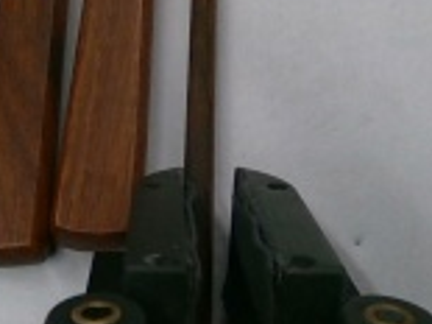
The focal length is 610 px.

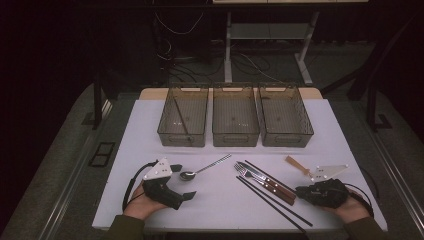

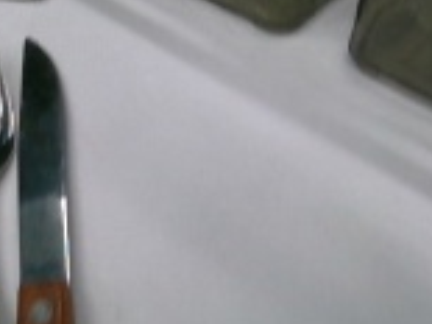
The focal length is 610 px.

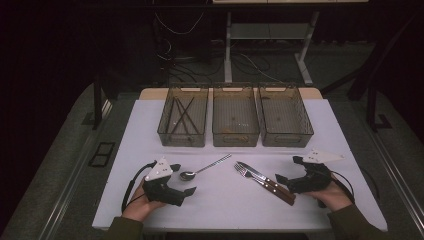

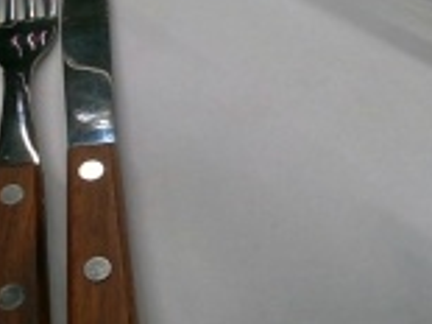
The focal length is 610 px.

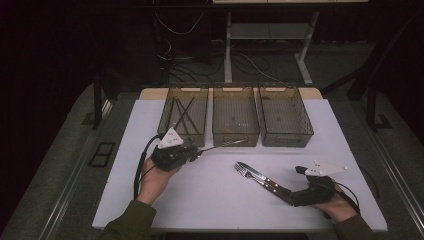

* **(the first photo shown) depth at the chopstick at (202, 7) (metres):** 0.132
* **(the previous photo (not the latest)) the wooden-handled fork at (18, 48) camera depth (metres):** 0.179
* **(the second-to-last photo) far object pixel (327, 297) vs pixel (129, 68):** pixel (129, 68)
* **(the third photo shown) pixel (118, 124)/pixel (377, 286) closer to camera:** pixel (377, 286)
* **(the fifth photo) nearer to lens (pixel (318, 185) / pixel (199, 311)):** pixel (199, 311)
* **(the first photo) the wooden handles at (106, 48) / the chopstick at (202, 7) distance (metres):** 0.027
